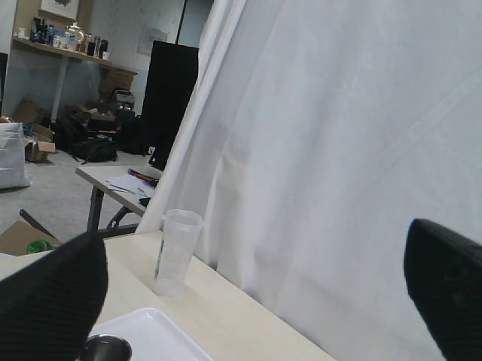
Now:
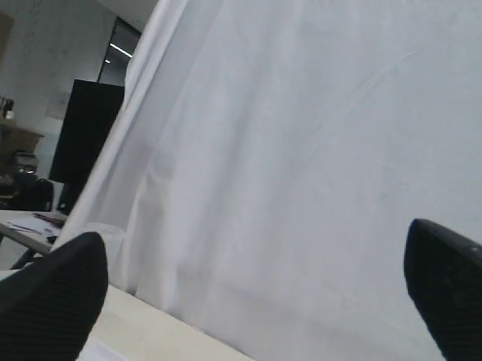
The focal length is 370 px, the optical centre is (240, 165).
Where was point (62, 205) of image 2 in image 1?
[153, 159]
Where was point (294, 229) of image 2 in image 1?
[379, 230]
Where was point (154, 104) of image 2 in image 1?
[229, 81]
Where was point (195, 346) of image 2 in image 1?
[270, 339]
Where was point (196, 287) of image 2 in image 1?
[273, 273]
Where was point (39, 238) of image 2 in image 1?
[133, 200]
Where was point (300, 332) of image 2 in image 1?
[379, 337]
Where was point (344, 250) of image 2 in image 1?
hidden
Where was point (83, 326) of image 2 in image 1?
on the gripper
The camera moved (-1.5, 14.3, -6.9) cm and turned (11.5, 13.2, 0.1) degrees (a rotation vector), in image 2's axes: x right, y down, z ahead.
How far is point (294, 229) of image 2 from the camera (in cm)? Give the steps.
Match in image 1: (379, 230)
Lens distortion: small
With the camera's turn undone = (379, 230) rotated by (-11.5, -13.2, -0.1) degrees = (293, 304)
Shift in y = 304 - 229 = 75 px
Pixels from centre = 304 - 165 = 139 px
Depth = (focal length * move down - pixels from centre * move ahead) / shift = (370 * 14.3 - 139 * (-6.9)) / 75 = (5291 - (-959.1)) / 75 = 6250.1 / 75 = 83.3 cm
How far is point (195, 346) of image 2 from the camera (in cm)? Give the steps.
Match in image 1: (270, 339)
Lens distortion: small
With the camera's turn undone = (270, 339) rotated by (-11.5, -13.2, -0.1) degrees = (183, 443)
Shift in y = 443 - 346 = 97 px
Pixels from centre = 443 - 165 = 278 px
Depth = (focal length * move down - pixels from centre * move ahead) / shift = (370 * 14.3 - 278 * (-6.9)) / 97 = (5291 - (-1918.2)) / 97 = 7209.2 / 97 = 74.3 cm
